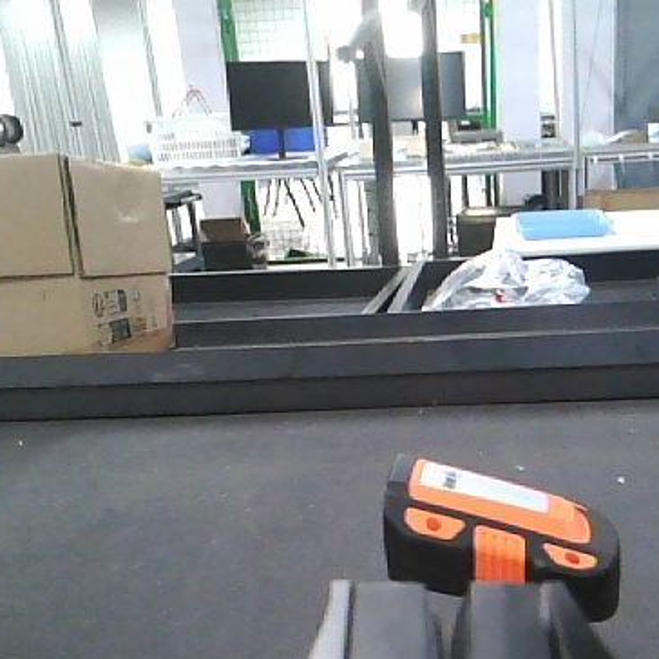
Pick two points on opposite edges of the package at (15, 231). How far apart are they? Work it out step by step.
Real size ≈ 22.2 cm
Opposite edges: (13, 156), (20, 353)
Size in pixels = √((20 - 13)² + (353 - 156)²) = 197 px
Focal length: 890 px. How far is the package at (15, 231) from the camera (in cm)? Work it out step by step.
Distance from the camera = focal length × real size / size in pixels = 890 × 22.2 / 197 = 100.3 cm
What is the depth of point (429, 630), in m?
0.10
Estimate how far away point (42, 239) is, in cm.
100.7
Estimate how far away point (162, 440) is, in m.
0.97
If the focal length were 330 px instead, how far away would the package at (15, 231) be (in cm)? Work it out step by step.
Distance from the camera = focal length × real size / size in pixels = 330 × 22.2 / 197 = 37.2 cm
